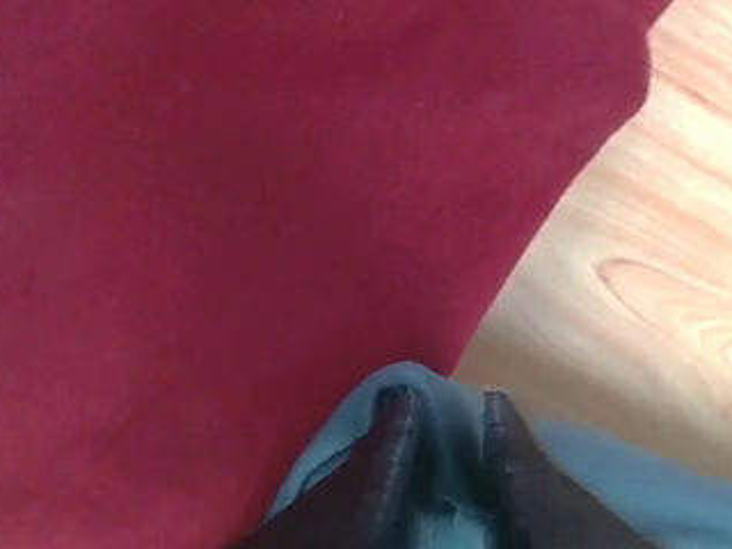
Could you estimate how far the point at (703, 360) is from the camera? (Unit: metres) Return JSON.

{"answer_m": 0.224}

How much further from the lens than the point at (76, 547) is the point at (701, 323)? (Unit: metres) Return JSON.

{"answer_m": 0.065}

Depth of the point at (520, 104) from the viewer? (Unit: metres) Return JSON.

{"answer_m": 0.156}

